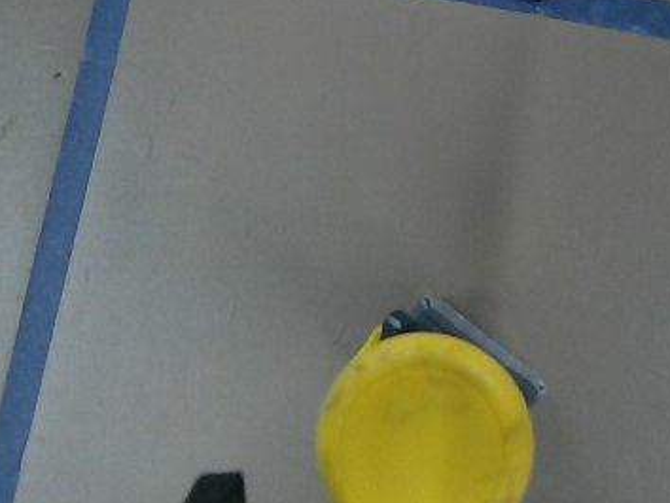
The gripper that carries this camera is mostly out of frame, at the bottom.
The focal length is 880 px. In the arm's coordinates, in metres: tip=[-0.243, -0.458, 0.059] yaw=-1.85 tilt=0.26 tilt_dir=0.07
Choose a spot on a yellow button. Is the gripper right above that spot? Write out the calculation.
Yellow button: at (424, 428)
Going straight down, the gripper lands at: (508, 485)
Gap right in the image ≈ -0.015 m
Gap up in the image ≈ 0.010 m
Image right, in the arm's axes = (cos(yaw), sin(yaw)) = (cos(-1.85), sin(-1.85)) = (-0.276, -0.961)
Image up, in the arm's axes = (-sin(yaw), cos(yaw)) = (0.961, -0.276)
Move = gap right × image right + gap up × image up = -0.015 × (-0.276, -0.961) + 0.010 × (0.961, -0.276) = (0.014, 0.012) m
New position = tip + move = (-0.243, -0.458) + (0.014, 0.012) = (-0.229, -0.446) m
Length of the move = √(0.014² + 0.012²) = 0.018 m
Lined up (within 0.02 m)? 0.018 < 0.02, so yes
